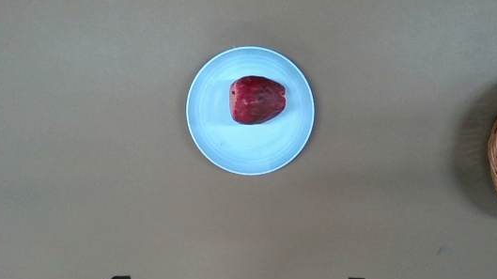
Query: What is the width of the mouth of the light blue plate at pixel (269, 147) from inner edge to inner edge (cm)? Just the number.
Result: 19
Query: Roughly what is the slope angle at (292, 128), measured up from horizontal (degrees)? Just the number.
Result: 16
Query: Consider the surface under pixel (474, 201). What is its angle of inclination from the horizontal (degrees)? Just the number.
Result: 0
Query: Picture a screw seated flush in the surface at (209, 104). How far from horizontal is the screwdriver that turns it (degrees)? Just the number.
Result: 77
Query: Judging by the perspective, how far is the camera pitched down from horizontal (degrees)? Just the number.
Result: 80
